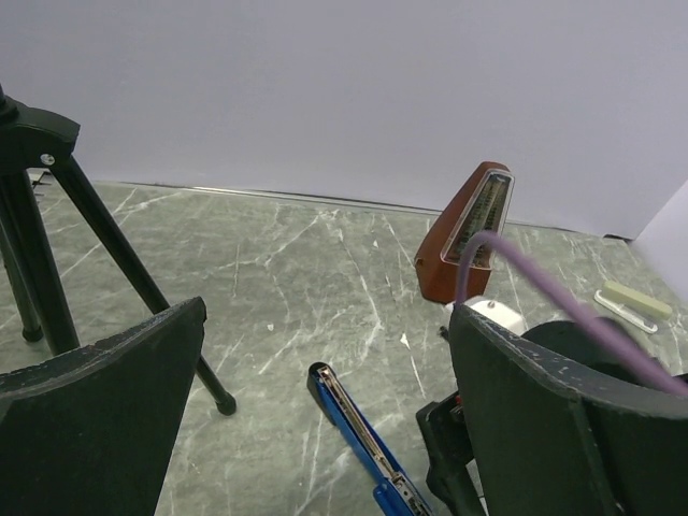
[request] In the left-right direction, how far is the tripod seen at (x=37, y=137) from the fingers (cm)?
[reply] left: 14.2 cm
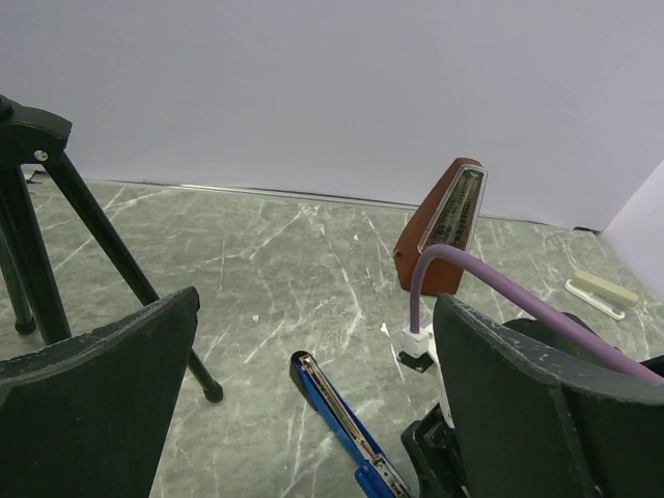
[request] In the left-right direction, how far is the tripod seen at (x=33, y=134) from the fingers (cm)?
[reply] left: 14.5 cm
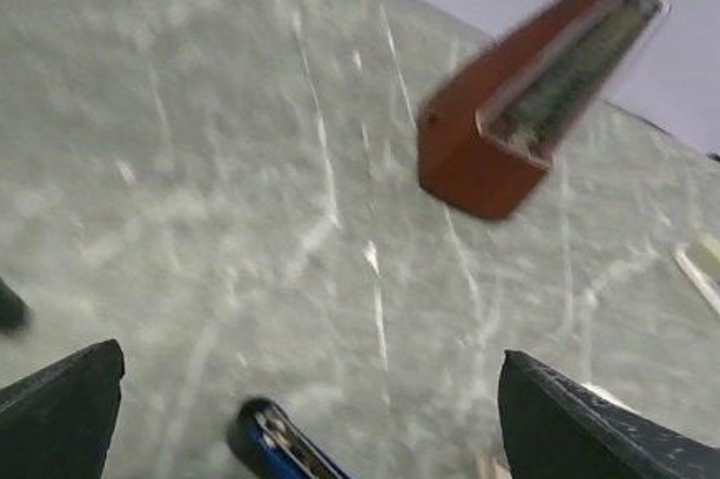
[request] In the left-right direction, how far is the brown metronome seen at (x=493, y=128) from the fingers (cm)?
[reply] right: 12.1 cm
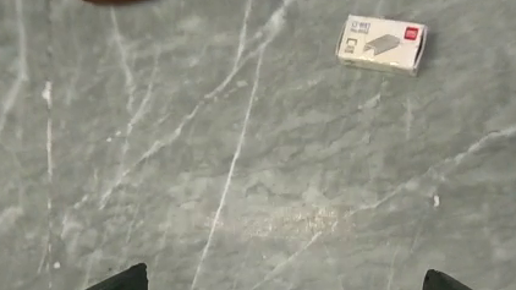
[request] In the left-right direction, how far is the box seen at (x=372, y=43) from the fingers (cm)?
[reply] right: 5.2 cm
